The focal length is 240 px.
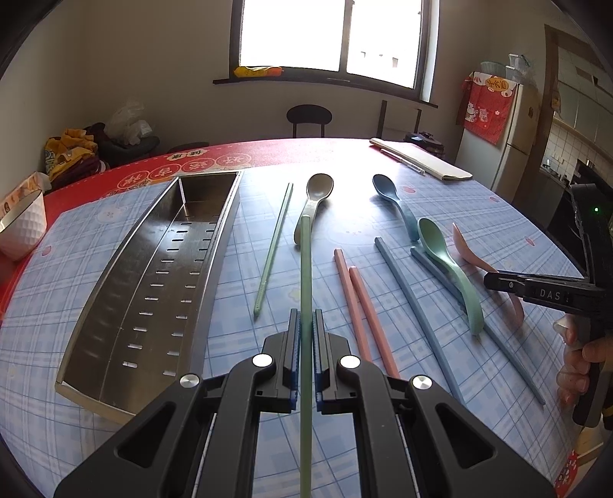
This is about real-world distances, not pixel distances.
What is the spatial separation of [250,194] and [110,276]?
0.22 meters

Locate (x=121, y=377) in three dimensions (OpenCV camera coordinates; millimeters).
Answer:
(-130, 86, 112)

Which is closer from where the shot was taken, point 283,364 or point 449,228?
point 283,364

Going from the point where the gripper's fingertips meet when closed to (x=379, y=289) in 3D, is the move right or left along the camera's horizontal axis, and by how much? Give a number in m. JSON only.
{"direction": "right", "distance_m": 0.065}

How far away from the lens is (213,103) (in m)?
0.96

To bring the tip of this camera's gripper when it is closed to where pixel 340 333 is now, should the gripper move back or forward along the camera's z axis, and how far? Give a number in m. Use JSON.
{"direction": "forward", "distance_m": 0.031}

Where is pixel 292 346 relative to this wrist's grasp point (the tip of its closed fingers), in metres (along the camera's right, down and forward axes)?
(-0.005, 0.002, -0.041)

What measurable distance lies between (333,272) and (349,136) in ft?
4.58

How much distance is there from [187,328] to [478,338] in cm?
22.1

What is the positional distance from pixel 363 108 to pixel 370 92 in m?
0.12

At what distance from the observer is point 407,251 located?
23.9 centimetres

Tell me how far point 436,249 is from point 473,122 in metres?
1.86

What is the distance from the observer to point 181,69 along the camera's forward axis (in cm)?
77.5

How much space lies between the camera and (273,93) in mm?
1036

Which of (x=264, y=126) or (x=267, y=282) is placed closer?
(x=267, y=282)

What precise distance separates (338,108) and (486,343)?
1423mm

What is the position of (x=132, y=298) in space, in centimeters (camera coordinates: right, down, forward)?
(-15.1, 3.8, 16.5)

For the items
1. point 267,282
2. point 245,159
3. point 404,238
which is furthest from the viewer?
point 245,159

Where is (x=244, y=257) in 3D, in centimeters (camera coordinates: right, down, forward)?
(-5.6, 0.2, 21.7)

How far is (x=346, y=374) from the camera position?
2.94 inches

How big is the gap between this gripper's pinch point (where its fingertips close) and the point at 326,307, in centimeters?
5.2

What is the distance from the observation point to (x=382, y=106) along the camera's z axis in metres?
1.26

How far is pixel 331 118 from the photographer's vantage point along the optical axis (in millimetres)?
1126

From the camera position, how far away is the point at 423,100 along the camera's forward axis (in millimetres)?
1366

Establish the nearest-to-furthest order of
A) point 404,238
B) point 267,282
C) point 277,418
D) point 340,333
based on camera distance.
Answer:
point 277,418 < point 340,333 < point 267,282 < point 404,238

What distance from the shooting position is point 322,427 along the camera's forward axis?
0.11m

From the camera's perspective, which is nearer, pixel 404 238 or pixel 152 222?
pixel 152 222
